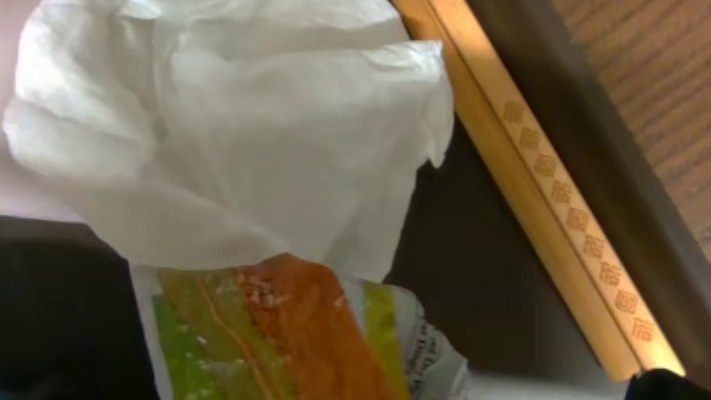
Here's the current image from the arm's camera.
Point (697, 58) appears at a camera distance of 13.1 cm.
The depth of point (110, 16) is 9.1 cm.
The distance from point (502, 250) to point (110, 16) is 9.7 cm.
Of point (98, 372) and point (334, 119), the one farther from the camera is point (98, 372).
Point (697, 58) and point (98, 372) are 17.4 cm apart.
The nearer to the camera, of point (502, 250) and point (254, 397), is point (254, 397).
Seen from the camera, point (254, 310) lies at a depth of 8.6 cm.
